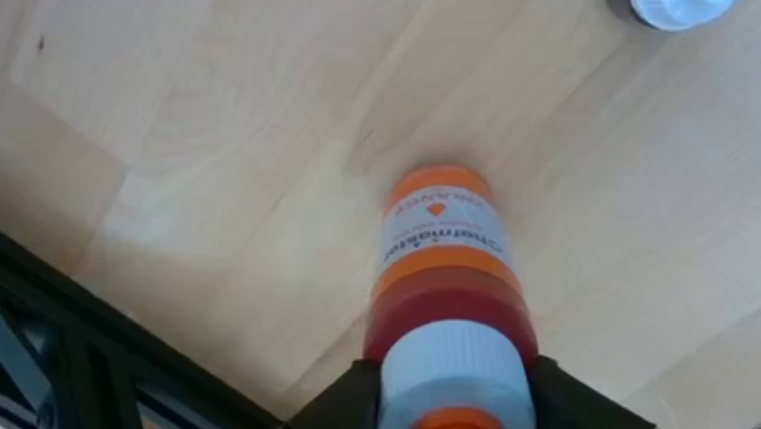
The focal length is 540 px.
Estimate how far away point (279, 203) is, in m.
0.173
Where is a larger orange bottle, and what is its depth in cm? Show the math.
Pixel: (449, 331)
Edge pixels: (382, 372), (524, 372)
Apparent span = 524 - 382 = 142 px
Physical span ≈ 2.4 cm
Distance = focal length * physical span / apparent span = 540 * 2.4 / 142 = 9.1 cm
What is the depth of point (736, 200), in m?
0.157
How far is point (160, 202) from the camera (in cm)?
17.7
